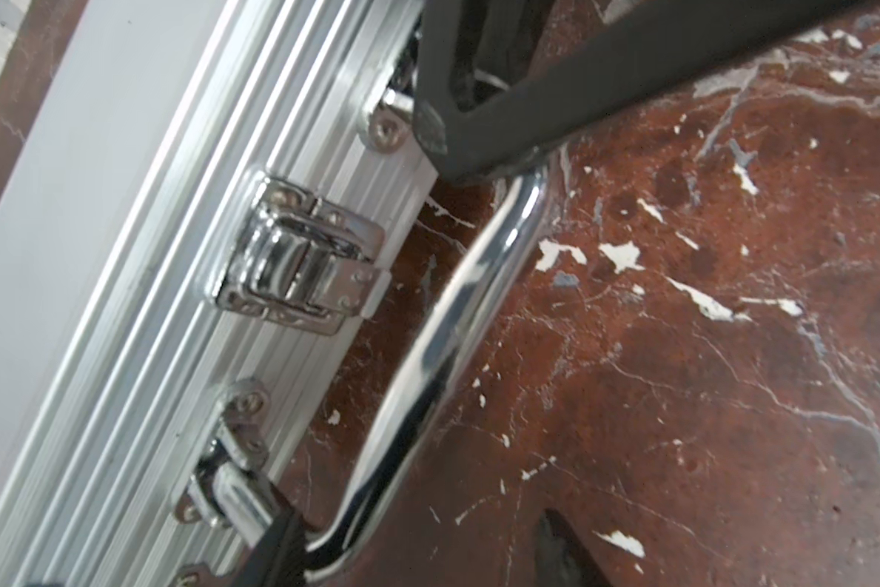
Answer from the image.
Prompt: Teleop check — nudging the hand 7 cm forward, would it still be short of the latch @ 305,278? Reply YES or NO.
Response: NO

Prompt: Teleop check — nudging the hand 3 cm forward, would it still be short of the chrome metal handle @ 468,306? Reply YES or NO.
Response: NO

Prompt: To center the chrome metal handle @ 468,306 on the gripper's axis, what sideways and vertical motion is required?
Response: right by 0.9 cm, then up by 4.1 cm

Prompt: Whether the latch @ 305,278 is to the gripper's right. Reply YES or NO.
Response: NO

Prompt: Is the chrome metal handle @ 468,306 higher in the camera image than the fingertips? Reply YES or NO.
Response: YES

